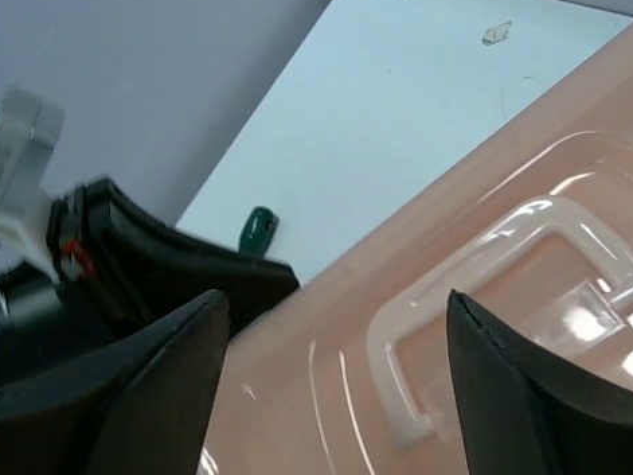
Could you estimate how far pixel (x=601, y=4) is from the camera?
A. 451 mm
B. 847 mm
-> A
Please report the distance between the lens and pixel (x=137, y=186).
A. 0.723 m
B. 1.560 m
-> A
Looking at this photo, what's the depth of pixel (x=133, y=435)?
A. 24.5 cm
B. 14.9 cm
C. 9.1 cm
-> C
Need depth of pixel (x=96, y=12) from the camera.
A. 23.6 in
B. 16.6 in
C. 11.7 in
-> A
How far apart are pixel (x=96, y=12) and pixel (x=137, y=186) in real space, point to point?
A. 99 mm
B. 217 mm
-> B
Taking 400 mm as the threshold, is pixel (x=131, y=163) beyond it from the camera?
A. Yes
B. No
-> A
